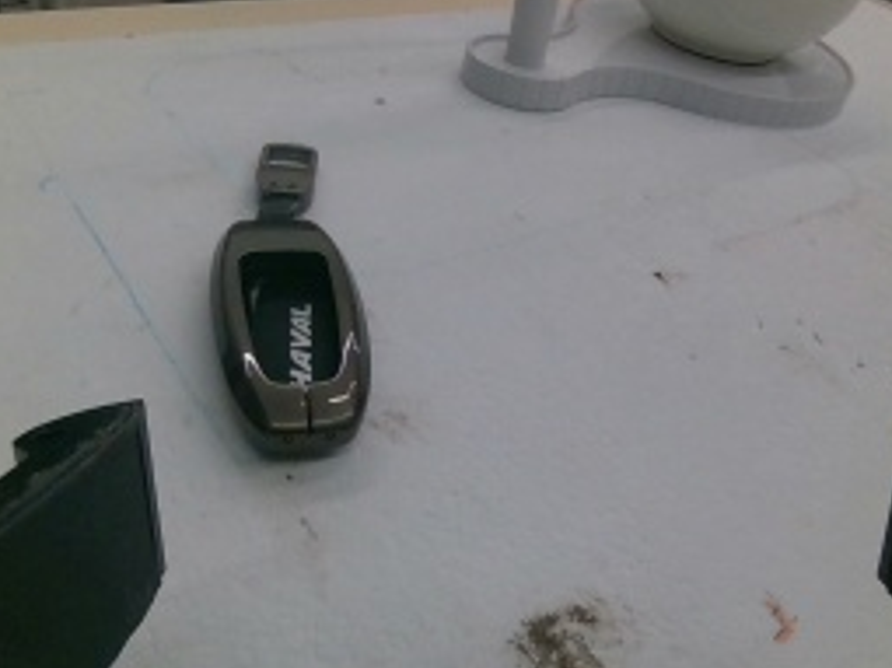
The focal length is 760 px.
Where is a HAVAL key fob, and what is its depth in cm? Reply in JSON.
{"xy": [288, 302], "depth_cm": 20.7}
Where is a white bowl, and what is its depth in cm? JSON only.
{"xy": [746, 15], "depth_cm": 37.8}
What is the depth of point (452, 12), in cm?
45.6
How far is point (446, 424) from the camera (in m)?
0.202
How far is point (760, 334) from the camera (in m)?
0.261
